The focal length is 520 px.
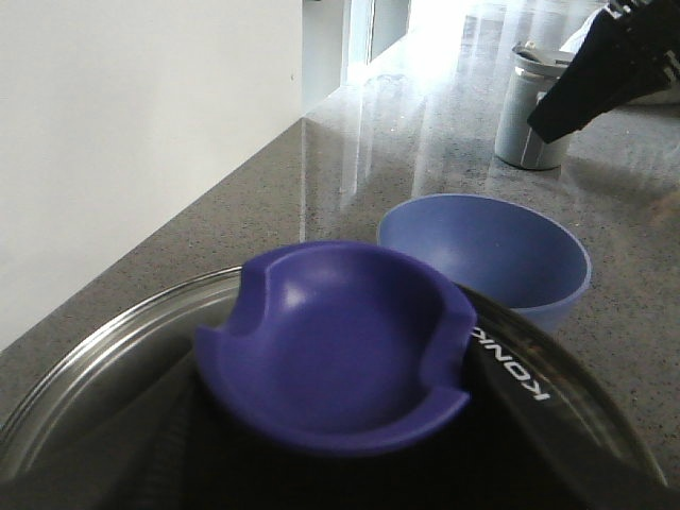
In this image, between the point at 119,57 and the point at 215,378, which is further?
the point at 119,57

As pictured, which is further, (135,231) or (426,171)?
(426,171)

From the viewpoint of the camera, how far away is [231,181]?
566 millimetres

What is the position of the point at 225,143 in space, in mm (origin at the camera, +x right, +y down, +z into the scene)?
(-123, -96, 561)

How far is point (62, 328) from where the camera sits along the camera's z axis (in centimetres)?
36.7

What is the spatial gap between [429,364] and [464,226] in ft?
1.157

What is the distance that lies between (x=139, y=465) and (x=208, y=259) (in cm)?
38.6

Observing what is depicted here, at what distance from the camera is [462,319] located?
11.5 cm

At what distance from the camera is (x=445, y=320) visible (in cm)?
11.6

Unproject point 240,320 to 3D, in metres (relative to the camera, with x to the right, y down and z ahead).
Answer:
(-0.022, 0.019, 0.117)

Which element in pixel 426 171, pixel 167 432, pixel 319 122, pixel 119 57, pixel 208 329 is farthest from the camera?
pixel 319 122

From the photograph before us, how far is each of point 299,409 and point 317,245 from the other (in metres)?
0.043

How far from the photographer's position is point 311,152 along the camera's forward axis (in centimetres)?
64.3

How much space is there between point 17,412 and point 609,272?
1.509 feet

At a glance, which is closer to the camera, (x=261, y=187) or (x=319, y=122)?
(x=261, y=187)

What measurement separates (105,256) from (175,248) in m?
0.057

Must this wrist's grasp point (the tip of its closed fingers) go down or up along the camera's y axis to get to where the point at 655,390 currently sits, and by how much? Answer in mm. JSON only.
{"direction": "down", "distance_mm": 72}

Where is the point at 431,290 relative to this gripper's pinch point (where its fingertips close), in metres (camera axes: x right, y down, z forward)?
(0.022, -0.020, 0.007)

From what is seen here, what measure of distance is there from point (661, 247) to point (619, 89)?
27.8 centimetres

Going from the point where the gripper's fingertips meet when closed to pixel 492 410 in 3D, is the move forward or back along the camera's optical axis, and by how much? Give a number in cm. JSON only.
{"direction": "back", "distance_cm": 2.3}

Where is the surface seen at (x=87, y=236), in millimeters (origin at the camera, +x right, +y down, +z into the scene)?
(-190, 2, 397)

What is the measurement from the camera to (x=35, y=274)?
35.9 centimetres

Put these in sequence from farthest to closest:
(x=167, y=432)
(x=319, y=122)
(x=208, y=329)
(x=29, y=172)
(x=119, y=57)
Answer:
1. (x=319, y=122)
2. (x=119, y=57)
3. (x=29, y=172)
4. (x=208, y=329)
5. (x=167, y=432)

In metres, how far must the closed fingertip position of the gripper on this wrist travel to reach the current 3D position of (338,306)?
0.018

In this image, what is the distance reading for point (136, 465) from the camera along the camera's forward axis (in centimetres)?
6.7

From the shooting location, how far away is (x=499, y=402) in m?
0.091

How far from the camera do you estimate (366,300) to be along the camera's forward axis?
0.416 ft
